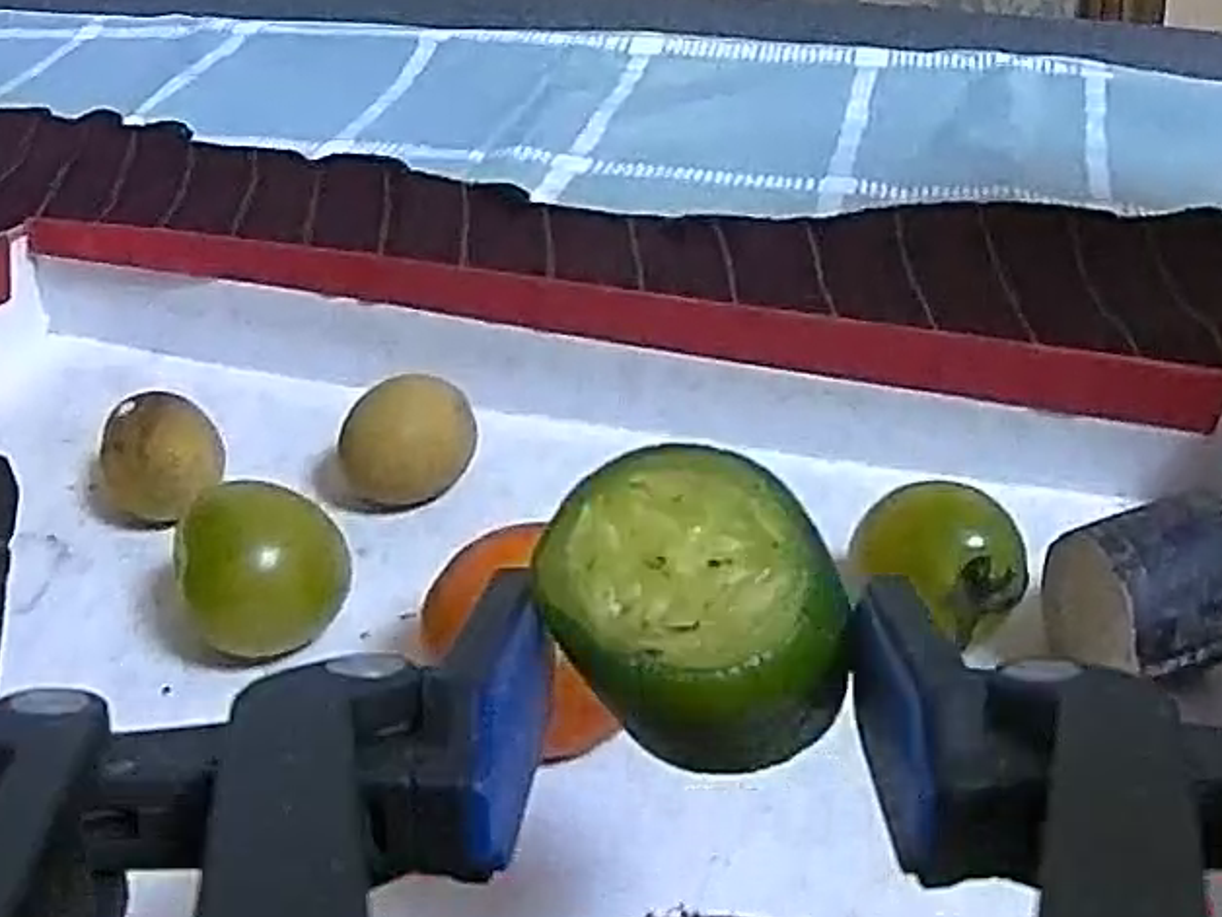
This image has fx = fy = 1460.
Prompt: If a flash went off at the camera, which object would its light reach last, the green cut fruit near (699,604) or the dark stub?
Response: the dark stub

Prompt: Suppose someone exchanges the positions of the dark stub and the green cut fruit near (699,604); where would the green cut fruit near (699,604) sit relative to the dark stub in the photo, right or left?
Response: right

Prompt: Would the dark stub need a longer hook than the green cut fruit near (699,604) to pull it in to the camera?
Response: yes

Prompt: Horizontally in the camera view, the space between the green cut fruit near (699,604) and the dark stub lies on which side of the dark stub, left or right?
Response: left

